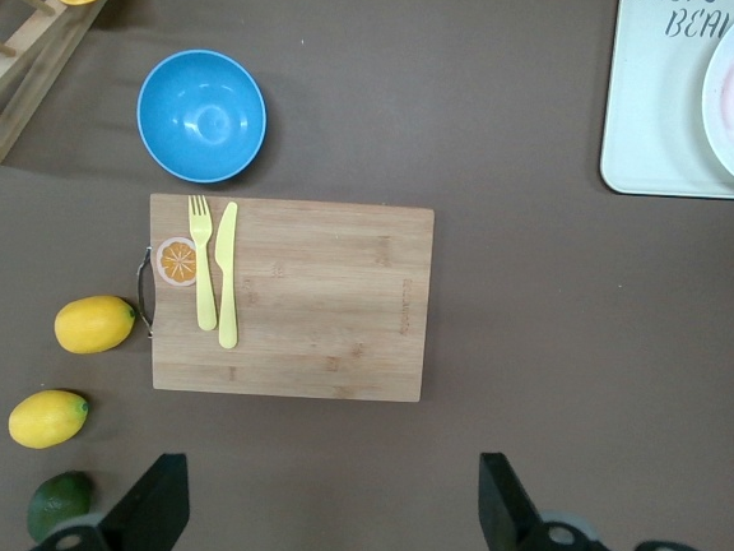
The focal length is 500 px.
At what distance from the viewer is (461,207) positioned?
1.936ft

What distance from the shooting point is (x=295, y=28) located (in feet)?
1.823

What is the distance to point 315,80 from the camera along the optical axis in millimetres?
565

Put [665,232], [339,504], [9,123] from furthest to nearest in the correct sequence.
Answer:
[339,504], [665,232], [9,123]

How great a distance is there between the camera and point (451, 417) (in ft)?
2.060

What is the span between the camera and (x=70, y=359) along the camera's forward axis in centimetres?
60.6

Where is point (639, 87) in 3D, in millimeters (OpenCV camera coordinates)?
(317, -219, 572)

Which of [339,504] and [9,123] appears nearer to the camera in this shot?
[9,123]

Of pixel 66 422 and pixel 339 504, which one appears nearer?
pixel 66 422

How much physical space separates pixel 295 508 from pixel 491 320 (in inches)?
13.86

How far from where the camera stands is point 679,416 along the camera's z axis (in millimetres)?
633

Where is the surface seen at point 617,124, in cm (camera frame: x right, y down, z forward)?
(29.5, -17.8, 57.8)

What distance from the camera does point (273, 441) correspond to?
628mm

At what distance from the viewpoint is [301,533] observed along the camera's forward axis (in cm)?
64.8

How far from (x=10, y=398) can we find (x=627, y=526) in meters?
0.817

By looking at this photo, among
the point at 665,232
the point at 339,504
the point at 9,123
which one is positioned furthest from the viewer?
the point at 339,504

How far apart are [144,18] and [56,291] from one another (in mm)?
335

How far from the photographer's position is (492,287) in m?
0.605

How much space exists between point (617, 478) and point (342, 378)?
38.9 centimetres

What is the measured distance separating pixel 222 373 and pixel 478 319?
1.052 ft

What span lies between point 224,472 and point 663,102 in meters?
0.702

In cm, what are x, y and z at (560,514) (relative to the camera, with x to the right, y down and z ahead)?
(23.9, 29.6, 60.7)
